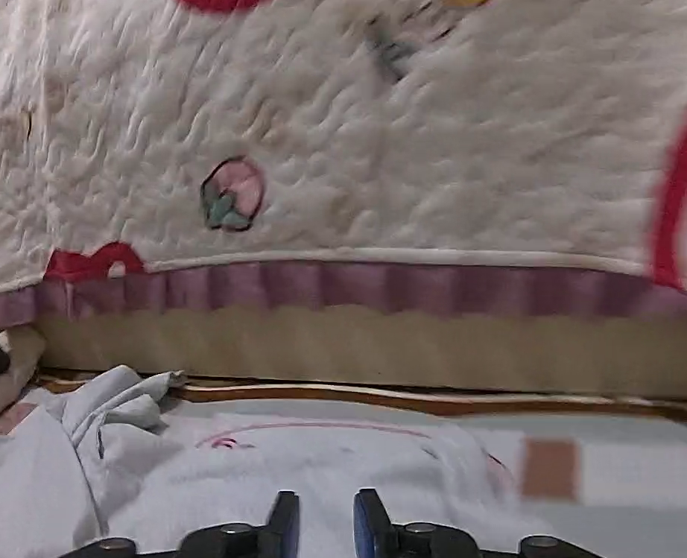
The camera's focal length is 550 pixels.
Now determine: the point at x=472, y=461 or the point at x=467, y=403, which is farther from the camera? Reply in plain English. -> Of the point at x=472, y=461 and the point at x=467, y=403, the one sitting further away is the point at x=467, y=403.
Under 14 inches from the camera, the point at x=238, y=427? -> Nope.
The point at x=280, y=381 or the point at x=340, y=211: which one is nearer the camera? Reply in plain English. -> The point at x=280, y=381 and the point at x=340, y=211 differ in depth, and the closer of them is the point at x=340, y=211.
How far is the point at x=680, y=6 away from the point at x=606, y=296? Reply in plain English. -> The point at x=606, y=296 lies at a distance from the point at x=680, y=6 of about 9.3 inches.
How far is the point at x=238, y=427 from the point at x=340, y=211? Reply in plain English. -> The distance of the point at x=238, y=427 from the point at x=340, y=211 is about 8.7 inches.
